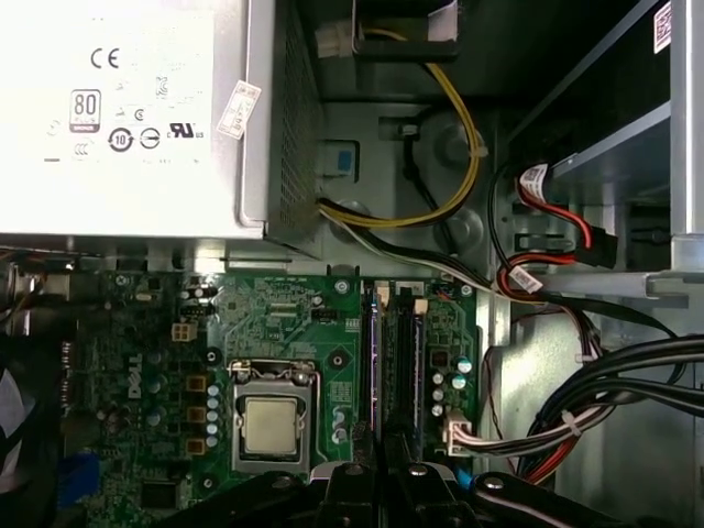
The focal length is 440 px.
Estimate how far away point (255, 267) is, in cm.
26.2
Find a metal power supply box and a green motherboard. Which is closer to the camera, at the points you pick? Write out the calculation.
Metal power supply box: pixel (162, 118), depth ≈ 11.7 cm
Green motherboard: pixel (216, 380), depth ≈ 25.7 cm
Compare the depths: 11.7 < 25.7
Answer: metal power supply box
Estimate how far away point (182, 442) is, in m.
0.256
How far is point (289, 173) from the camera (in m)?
0.151
